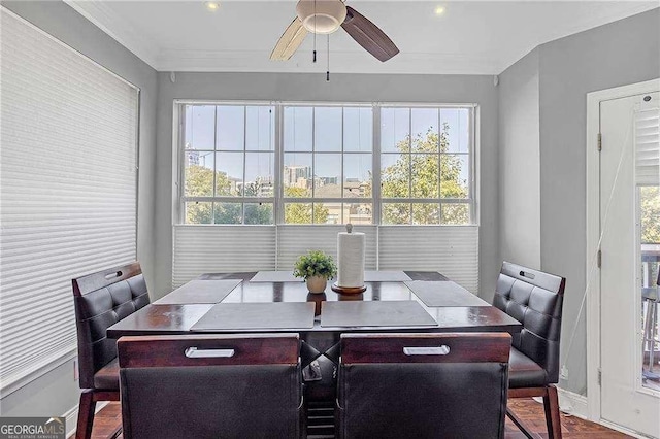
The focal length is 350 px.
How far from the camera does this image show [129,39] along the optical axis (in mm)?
2658

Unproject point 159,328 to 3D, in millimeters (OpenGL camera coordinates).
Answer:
(-642, -409, -1330)

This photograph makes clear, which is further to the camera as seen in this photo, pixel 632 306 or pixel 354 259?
pixel 632 306

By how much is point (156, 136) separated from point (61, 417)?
2.14 meters

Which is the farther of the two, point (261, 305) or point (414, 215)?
point (414, 215)

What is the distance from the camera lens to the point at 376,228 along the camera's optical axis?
3.12m

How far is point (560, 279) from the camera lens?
1.70 meters

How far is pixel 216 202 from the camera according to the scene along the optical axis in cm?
317

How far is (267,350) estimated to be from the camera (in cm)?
90

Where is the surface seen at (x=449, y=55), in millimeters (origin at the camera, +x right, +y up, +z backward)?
(1009, 1393, -2994)

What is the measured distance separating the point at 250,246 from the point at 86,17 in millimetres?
1940

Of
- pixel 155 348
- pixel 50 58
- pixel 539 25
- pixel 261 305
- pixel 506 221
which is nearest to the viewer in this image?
pixel 155 348

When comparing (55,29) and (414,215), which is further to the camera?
(414,215)

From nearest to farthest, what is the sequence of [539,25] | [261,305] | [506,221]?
[261,305] < [539,25] < [506,221]

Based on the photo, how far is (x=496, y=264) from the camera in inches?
124

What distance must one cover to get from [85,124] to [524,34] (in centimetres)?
314

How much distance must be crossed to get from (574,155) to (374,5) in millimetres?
1714

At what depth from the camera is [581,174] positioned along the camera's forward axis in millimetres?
2451

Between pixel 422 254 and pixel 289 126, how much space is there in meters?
1.64

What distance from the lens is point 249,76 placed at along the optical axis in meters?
3.10

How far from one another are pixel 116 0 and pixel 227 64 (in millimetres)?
904

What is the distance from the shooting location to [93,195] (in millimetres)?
2391

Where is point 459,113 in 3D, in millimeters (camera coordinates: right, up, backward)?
(1183, 966, -3230)
